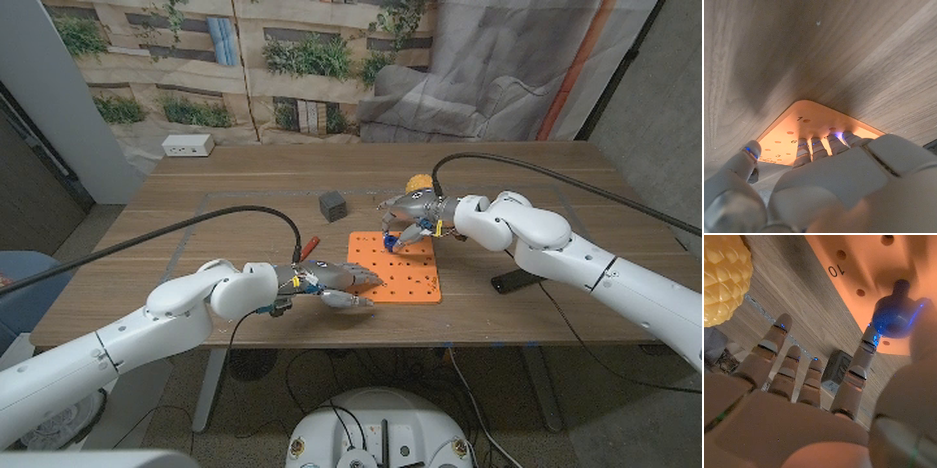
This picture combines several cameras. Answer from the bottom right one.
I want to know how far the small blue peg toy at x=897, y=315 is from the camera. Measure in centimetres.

13.7 cm

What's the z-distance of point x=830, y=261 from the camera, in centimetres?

17.2 cm

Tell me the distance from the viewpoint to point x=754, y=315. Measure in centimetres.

35.3 cm

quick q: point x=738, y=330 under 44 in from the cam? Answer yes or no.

yes

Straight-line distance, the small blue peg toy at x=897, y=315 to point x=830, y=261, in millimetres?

76 mm

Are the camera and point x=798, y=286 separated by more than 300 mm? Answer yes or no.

no

